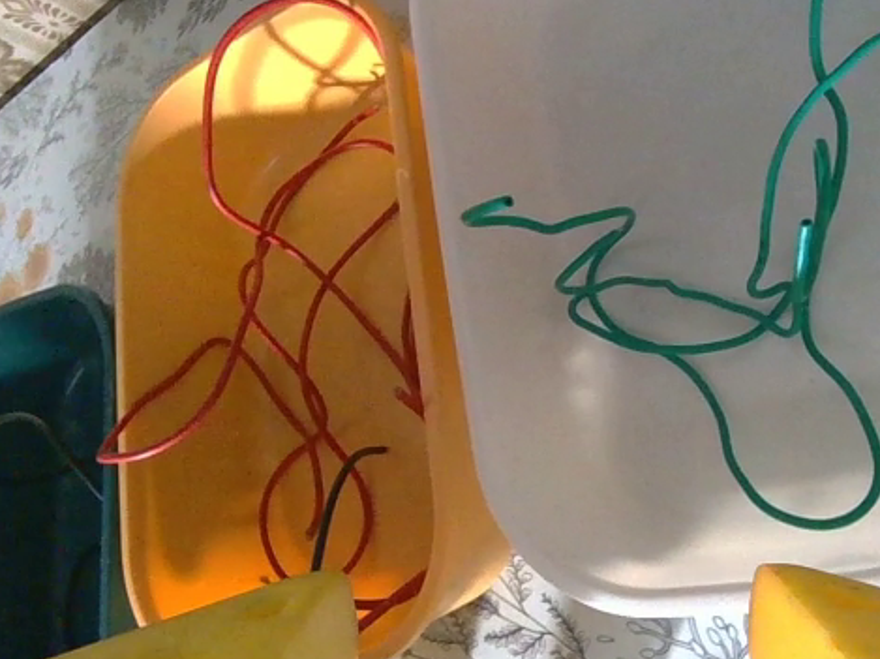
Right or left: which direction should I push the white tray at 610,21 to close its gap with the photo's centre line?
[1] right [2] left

2

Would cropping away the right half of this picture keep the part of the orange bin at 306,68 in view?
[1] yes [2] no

1

